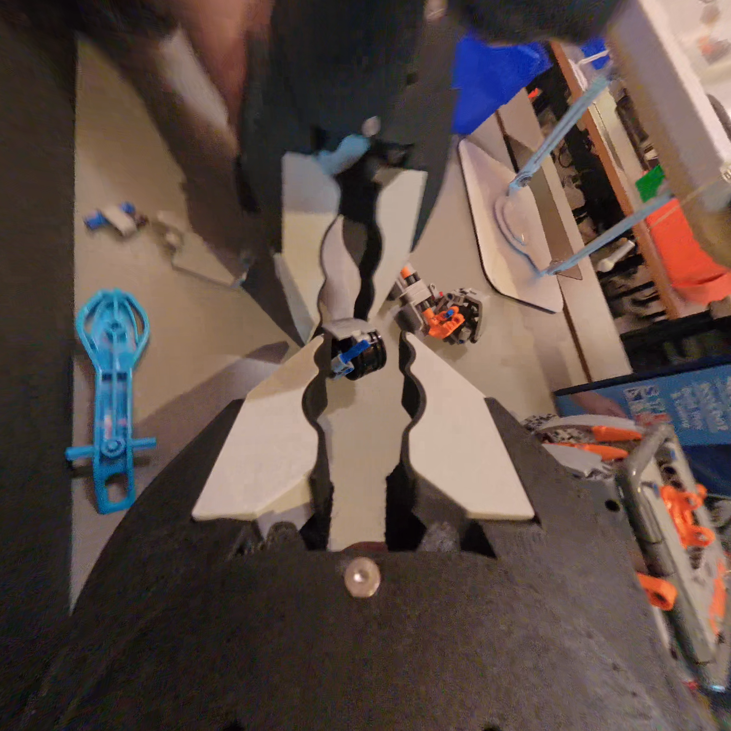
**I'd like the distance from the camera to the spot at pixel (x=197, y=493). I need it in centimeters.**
Roughly 6.6 centimeters from the viewpoint.

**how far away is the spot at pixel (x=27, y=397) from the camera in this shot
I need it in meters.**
I'd estimate 0.113 meters.

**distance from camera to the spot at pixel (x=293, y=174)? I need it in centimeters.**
Close to 12.6 centimeters.

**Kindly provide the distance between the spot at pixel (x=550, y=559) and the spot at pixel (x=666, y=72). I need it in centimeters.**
It's about 38.4 centimeters.

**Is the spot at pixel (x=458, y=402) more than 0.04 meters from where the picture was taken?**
yep

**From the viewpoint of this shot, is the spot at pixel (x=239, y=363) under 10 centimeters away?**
nope

